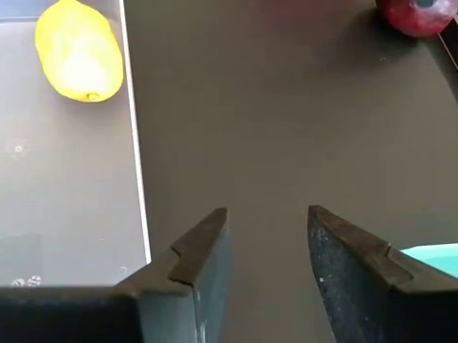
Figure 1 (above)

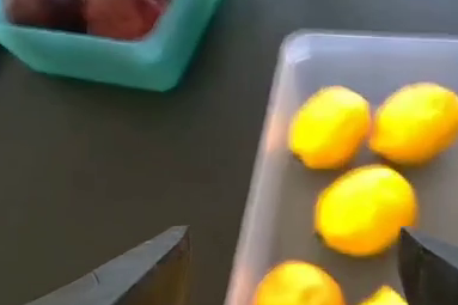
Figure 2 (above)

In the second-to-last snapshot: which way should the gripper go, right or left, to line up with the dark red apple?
right
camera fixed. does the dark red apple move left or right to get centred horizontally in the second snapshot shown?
right
